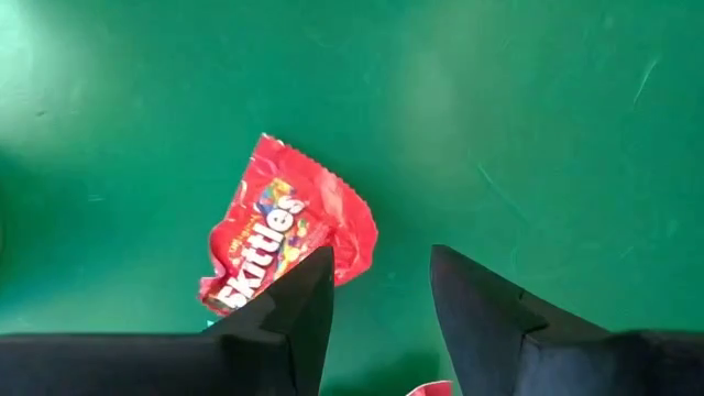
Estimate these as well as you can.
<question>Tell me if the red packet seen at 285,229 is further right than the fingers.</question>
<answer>no</answer>
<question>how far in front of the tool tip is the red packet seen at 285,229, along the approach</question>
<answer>40 mm</answer>
